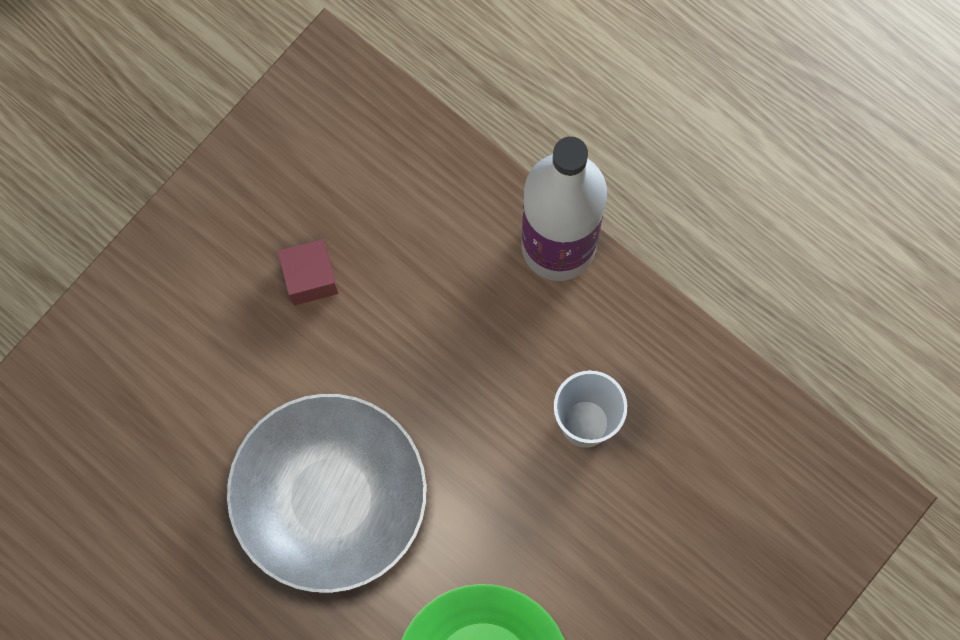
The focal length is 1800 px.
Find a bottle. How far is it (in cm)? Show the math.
Pixel: (563, 212)
Opposite edges: (523, 201), (602, 215)
Size in the image = sqrt((602 - 523)^2 + (215 - 201)^2) = 80 px
Real size: about 7.3 cm
Distance from the camera = focal length * real size / size in the image = 1800 * 7.3 / 80 = 164.2 cm
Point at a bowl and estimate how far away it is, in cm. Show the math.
Pixel: (326, 493)
Opposite edges: (227, 493), (425, 493)
Size in the image = 425 - 227 = 198 px
Real size: about 19.1 cm
Distance from the camera = focal length * real size / size in the image = 1800 * 19.1 / 198 = 173.6 cm
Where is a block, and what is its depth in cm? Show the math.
Pixel: (308, 272)
Opposite edges: (301, 245), (315, 299)
Size in the image = sqrt((315 - 301)^2 + (299 - 245)^2) = 56 px
Real size: about 5.7 cm
Distance from the camera = focal length * real size / size in the image = 1800 * 5.7 / 56 = 183.2 cm
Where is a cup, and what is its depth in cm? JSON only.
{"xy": [590, 408], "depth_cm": 179.0}
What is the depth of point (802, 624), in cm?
174.5
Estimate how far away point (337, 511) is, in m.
1.77
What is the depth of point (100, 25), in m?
2.65
